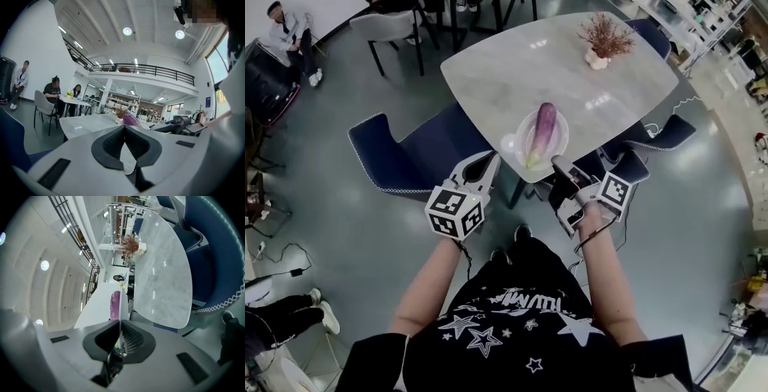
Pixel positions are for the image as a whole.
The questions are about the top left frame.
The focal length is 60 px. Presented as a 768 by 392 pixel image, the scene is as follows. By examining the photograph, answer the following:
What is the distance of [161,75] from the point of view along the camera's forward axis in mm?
2956

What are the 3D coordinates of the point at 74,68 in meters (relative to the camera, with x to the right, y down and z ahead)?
(-2.474, -1.453, 2.222)

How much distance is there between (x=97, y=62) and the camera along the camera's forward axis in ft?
23.806

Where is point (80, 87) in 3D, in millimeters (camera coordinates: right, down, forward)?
(-1657, -405, 1941)

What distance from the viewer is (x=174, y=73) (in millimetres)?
2786

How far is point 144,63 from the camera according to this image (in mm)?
5448

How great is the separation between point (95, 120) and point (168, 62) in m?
5.067

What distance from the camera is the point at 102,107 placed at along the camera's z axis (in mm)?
3243

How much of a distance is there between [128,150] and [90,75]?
17.693ft

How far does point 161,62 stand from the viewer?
319.6 cm

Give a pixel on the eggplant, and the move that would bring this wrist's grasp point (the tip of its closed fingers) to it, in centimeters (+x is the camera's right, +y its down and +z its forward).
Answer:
[130,119], offset (2.2, 4.0, 12.3)

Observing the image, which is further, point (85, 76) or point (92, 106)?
point (85, 76)

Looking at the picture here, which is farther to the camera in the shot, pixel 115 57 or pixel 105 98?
pixel 115 57

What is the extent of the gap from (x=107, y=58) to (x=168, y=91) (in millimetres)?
7370

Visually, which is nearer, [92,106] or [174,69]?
[92,106]

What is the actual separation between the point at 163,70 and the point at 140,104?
4599 millimetres

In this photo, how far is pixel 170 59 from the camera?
304.1cm

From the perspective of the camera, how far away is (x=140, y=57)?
4.846 metres
